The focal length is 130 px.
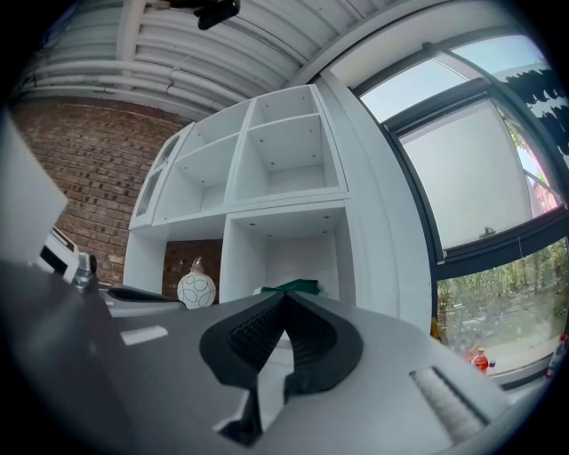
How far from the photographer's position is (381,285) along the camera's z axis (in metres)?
0.315

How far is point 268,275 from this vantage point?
46.1 centimetres

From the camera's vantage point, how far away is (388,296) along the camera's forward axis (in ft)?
0.963

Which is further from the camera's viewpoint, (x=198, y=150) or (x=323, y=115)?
(x=198, y=150)

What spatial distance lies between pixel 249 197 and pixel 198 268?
302mm

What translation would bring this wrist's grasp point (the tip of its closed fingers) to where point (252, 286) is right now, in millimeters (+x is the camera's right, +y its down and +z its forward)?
(-90, 126, 254)

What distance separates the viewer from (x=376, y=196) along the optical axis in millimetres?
389

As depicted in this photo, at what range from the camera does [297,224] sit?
33.9 cm

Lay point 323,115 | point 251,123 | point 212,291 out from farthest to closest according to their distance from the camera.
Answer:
point 251,123 → point 212,291 → point 323,115

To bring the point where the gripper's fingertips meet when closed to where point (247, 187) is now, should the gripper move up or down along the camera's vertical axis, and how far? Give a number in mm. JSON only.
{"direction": "up", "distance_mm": 169}

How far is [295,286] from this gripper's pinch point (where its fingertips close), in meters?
0.233

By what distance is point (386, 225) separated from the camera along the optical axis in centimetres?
35.1

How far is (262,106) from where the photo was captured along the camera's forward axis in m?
0.540

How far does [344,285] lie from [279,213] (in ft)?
0.773

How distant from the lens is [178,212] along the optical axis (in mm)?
533

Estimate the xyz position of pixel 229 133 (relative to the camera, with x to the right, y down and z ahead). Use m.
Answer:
(-0.340, -0.554, 0.690)

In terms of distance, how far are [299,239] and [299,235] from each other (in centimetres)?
3.9

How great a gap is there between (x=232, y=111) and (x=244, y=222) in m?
0.668

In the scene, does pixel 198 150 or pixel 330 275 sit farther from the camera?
pixel 198 150

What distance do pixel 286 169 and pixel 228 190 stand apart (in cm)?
35.2

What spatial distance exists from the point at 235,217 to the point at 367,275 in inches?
11.52

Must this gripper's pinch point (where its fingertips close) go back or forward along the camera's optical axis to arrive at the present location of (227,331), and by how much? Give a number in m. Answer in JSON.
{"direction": "back", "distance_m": 0.057}

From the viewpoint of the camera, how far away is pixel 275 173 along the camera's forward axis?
60.6 cm

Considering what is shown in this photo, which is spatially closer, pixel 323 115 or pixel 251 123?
pixel 323 115

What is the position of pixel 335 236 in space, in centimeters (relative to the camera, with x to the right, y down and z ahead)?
(16.1, 3.9, 41.8)

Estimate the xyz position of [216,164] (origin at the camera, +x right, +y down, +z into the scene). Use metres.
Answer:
(-0.321, -0.278, 0.552)

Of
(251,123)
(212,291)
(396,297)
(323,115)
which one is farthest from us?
(251,123)
